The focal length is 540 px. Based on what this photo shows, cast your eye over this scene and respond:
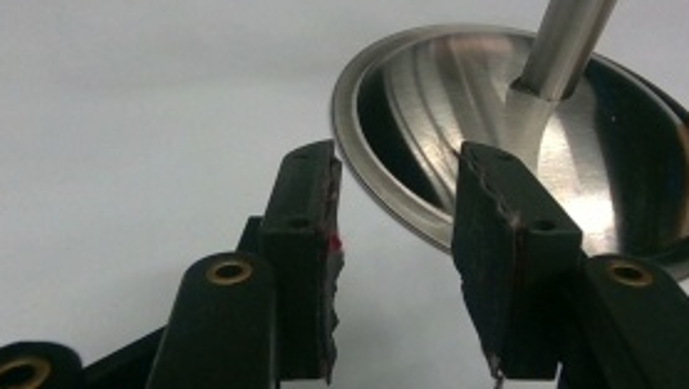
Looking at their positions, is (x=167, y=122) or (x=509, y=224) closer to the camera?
(x=509, y=224)

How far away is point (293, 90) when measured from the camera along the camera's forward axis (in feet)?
0.679

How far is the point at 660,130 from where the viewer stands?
197 mm

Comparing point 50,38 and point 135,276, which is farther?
point 50,38

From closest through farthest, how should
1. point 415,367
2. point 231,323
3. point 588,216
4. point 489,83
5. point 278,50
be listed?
point 231,323
point 415,367
point 588,216
point 489,83
point 278,50

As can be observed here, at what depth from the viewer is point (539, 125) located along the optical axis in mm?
185

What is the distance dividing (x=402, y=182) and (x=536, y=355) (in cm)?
9.4

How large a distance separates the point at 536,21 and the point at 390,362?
0.207 m

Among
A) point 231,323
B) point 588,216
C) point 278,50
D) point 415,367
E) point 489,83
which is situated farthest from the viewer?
point 278,50

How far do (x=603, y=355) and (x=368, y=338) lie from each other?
0.261 feet

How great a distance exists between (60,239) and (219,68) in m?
0.093

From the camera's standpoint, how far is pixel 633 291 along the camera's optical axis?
69 millimetres

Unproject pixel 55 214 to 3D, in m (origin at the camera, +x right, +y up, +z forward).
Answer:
(-0.083, -0.006, 0.154)

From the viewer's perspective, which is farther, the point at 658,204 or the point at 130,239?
the point at 658,204

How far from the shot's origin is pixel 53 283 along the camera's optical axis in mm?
139

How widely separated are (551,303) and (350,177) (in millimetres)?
104

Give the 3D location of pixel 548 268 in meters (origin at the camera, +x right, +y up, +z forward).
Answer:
(0.029, -0.010, 0.076)

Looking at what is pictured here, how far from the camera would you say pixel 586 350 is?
70mm

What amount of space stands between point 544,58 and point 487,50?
5.4 cm

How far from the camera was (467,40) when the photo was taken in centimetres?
23.5

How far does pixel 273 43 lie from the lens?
22.9 centimetres

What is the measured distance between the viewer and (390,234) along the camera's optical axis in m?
0.162

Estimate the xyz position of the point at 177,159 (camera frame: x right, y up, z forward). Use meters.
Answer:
(-0.054, 0.011, 0.174)
